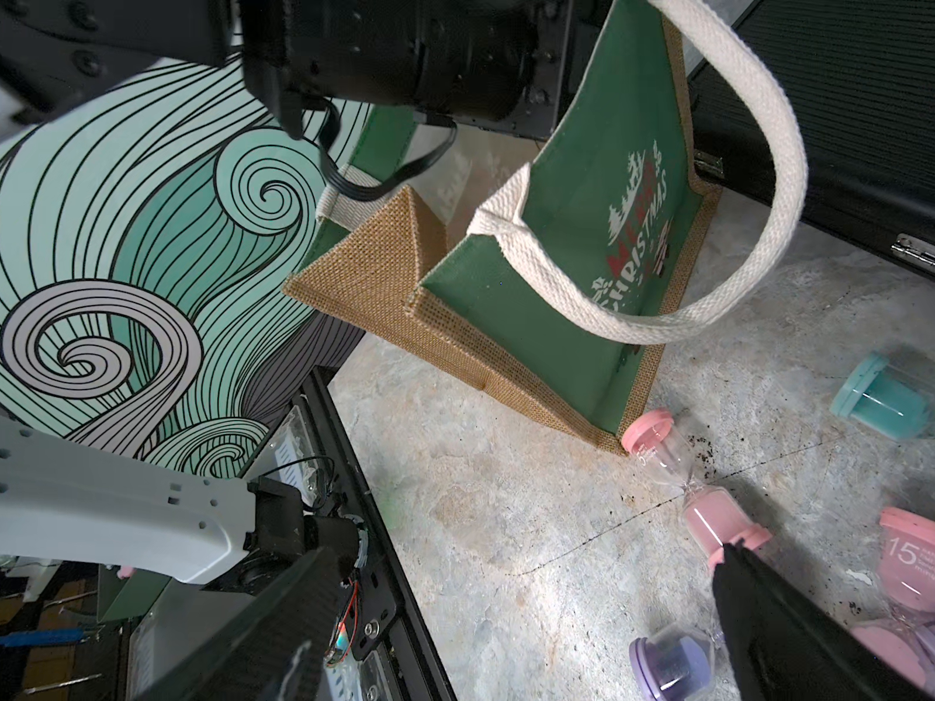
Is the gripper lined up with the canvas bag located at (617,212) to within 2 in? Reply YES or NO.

NO

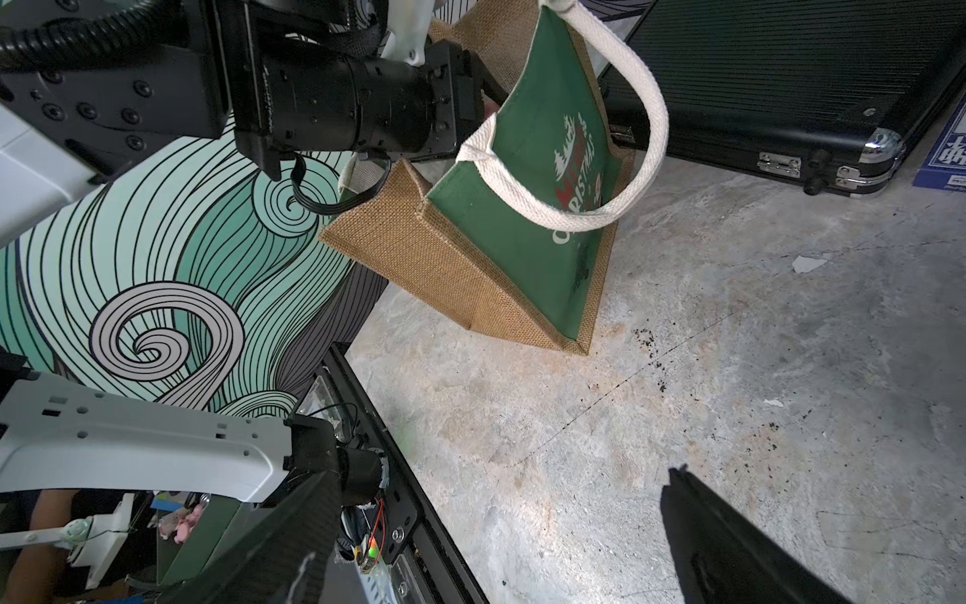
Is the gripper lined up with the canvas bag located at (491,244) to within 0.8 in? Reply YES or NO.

YES

